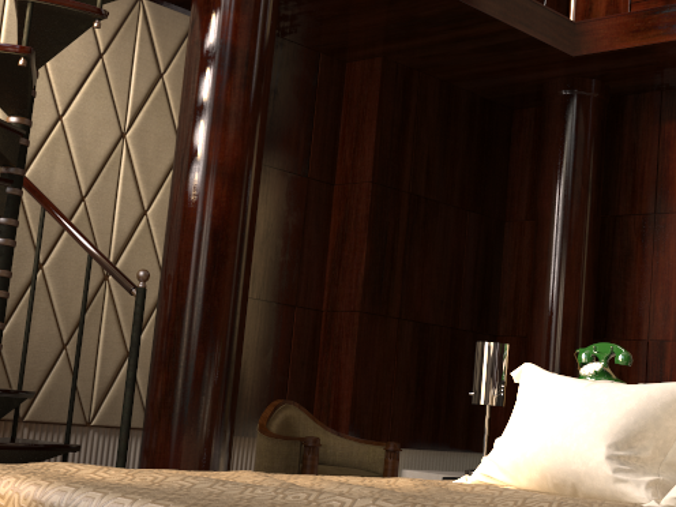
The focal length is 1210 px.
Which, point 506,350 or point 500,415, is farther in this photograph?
point 500,415

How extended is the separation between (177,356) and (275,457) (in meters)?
0.75

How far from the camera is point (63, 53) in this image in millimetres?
4743

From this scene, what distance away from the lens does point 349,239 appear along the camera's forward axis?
18.6ft

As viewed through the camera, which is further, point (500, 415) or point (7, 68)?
point (500, 415)

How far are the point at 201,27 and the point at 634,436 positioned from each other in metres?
2.32

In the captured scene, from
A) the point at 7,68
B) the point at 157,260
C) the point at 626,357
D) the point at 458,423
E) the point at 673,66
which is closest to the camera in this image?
the point at 626,357

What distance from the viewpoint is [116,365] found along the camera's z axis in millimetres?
4891

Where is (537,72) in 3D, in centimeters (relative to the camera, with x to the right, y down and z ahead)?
(96, -86, 575)

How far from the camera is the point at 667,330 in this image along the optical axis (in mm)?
5622

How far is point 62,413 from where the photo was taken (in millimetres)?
4704

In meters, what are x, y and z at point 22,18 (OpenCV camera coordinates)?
(-0.96, -0.72, 3.70)

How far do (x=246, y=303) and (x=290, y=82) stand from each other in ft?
5.72

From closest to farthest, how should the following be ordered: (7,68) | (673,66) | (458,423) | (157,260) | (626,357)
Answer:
(626,357), (7,68), (157,260), (673,66), (458,423)

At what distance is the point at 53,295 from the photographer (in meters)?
4.69

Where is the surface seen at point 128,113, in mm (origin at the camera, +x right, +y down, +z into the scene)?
(-857, -573, 4964)

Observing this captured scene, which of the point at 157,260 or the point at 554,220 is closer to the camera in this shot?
the point at 157,260

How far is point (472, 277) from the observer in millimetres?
6164

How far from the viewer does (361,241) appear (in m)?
5.62

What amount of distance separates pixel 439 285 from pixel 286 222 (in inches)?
35.4

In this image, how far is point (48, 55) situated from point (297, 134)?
189cm

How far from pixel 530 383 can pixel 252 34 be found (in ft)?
6.29

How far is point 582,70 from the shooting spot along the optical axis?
18.5ft
